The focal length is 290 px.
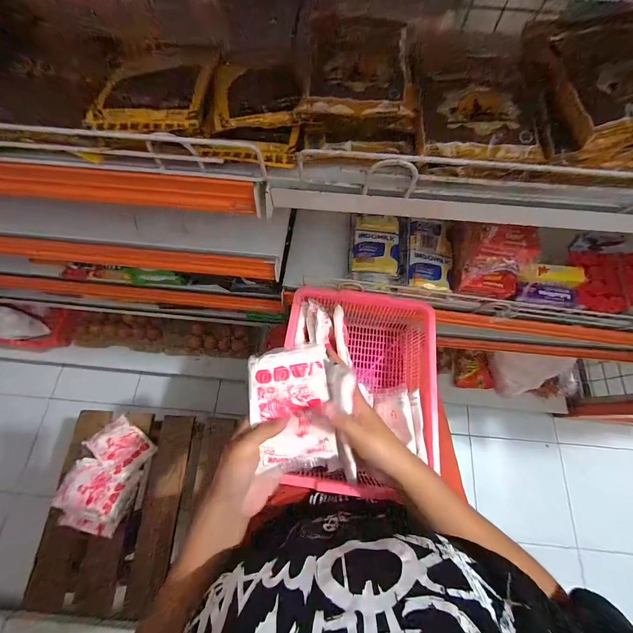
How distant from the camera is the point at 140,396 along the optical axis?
111.5cm

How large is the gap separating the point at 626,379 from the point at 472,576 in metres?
0.98

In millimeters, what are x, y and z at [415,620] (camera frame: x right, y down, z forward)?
(67, 208, 198)

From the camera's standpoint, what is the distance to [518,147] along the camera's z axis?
243 mm

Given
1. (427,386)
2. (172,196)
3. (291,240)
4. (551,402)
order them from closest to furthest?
(172,196)
(427,386)
(291,240)
(551,402)

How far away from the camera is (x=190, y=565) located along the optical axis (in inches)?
10.73

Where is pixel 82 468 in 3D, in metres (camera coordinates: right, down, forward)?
(-0.469, 0.306, 0.580)

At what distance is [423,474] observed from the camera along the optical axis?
0.31m

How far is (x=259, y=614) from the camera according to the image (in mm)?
207

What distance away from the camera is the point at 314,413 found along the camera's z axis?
12.16 inches

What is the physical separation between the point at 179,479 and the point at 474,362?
2.900ft

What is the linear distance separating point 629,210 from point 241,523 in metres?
0.47

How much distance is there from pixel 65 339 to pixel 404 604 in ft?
4.25

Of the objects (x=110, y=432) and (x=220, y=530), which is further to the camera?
(x=110, y=432)

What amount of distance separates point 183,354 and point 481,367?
1.01 metres

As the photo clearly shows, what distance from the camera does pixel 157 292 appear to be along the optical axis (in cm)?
62.3

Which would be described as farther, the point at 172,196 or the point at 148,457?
the point at 148,457

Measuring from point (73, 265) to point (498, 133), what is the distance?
2.244 ft

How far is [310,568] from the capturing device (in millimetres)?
240

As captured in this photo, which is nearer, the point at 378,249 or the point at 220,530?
the point at 220,530

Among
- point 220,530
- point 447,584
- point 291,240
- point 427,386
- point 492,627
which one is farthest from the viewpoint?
point 291,240

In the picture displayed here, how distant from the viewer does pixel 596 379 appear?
2.996ft

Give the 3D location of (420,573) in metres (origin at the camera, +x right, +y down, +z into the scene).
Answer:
(0.083, 0.204, 0.229)
